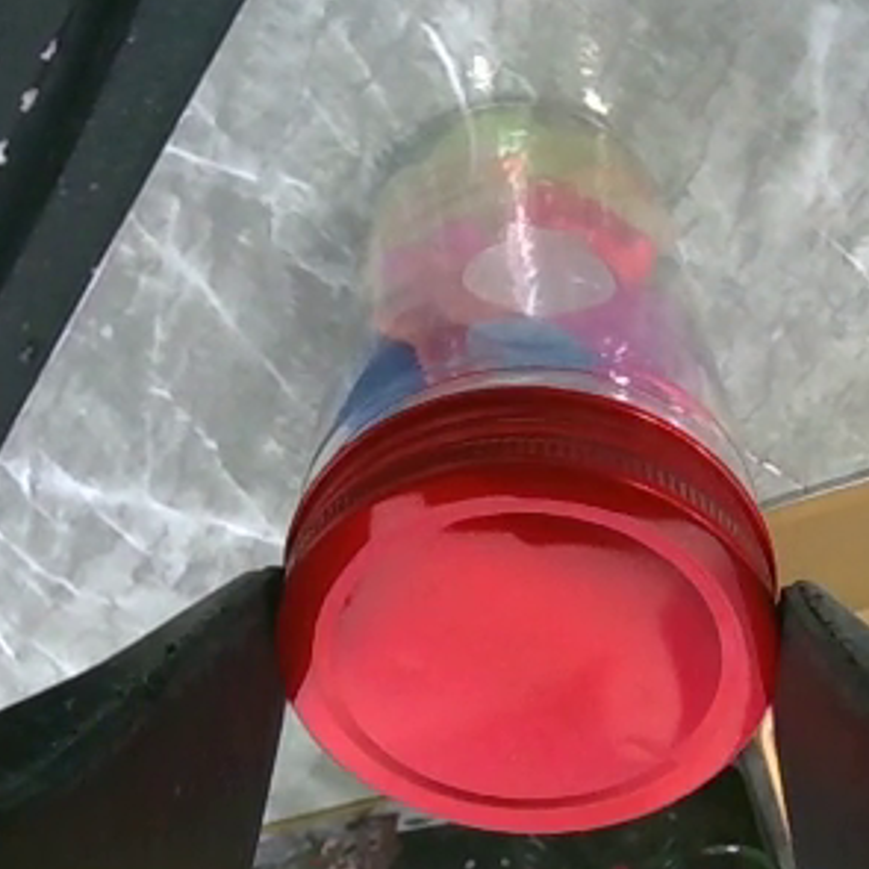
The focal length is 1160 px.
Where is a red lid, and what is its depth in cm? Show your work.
Location: (528, 596)
Edge pixels: (284, 609), (773, 609)
Span in the image = 773 − 284 = 489 px
Physical span ≈ 5.9 cm
Depth = focal length × physical span ÷ span in the image = 1160 × 5.9 ÷ 489 = 14.0 cm
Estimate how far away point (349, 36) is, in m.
0.221
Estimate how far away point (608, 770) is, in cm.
15.2
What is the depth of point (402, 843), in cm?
32.4
